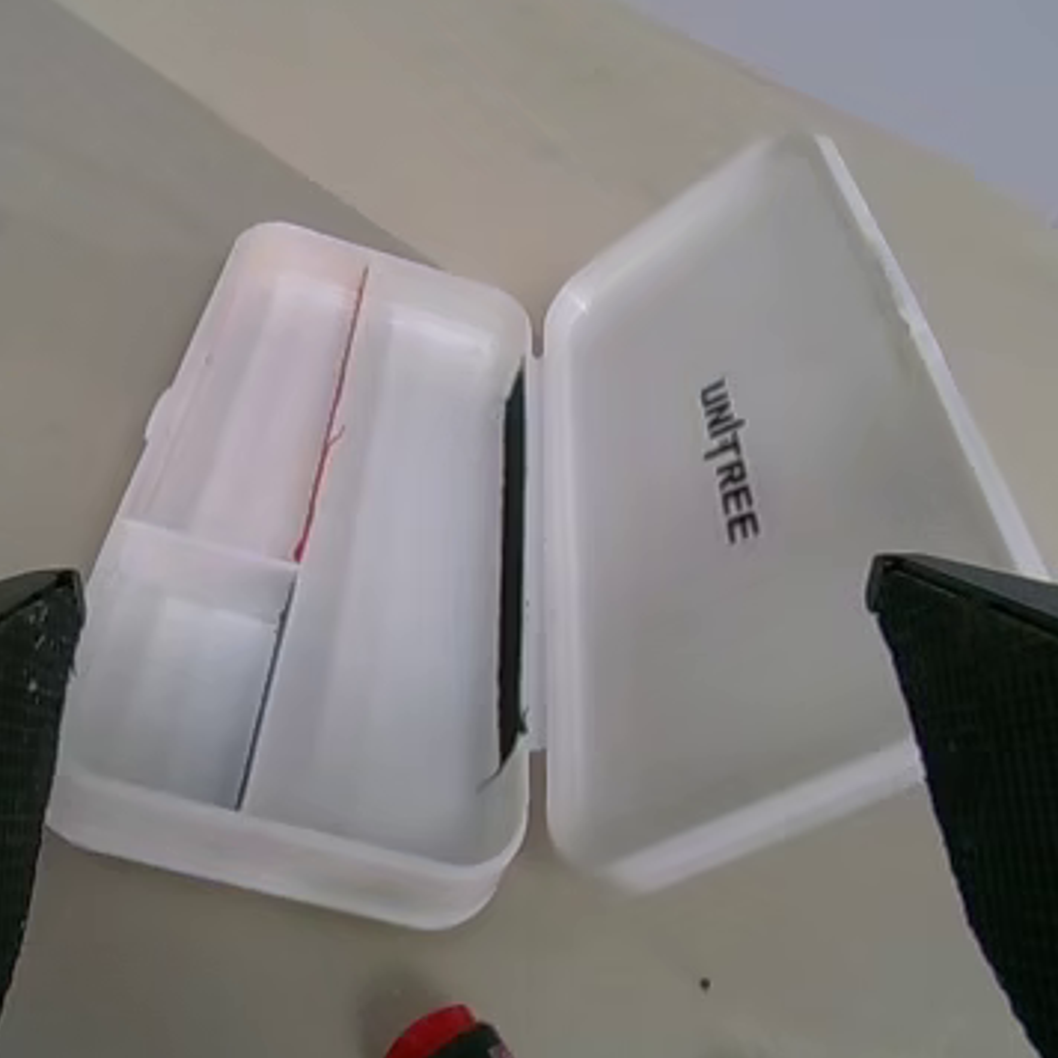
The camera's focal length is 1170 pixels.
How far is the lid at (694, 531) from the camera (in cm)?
24.0
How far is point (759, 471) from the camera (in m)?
0.231
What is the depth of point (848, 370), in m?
0.227
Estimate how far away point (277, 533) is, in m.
0.264
